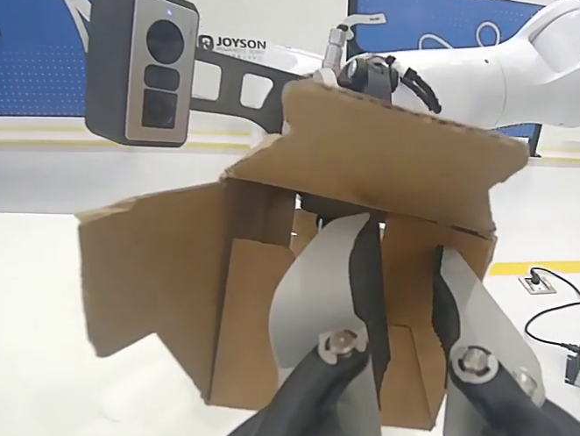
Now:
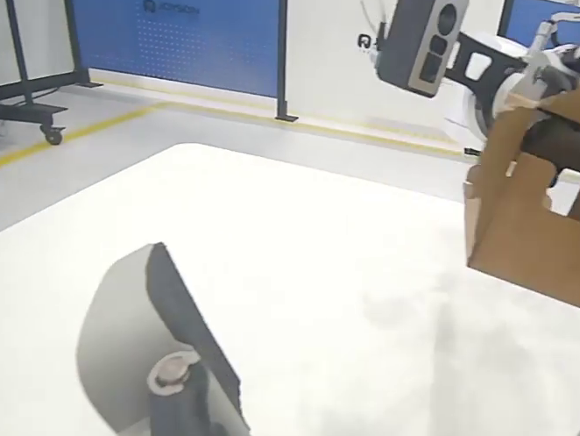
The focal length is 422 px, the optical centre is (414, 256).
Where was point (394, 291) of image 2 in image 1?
hidden
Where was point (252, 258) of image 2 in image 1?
[56, 362]
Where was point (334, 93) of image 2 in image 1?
hidden
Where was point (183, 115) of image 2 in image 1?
[5, 153]
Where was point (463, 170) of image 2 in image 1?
hidden
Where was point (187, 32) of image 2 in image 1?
out of view
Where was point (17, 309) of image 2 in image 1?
out of view
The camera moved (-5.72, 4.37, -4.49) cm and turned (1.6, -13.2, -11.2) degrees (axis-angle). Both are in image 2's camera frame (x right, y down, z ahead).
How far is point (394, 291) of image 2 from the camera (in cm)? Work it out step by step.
Match in image 1: hidden, so can't triangulate
Estimated depth ~ 43.8 cm
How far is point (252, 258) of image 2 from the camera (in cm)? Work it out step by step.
Match in image 1: (56, 362)
Lens distortion: too large to triangulate
Estimated depth ~ 43.6 cm
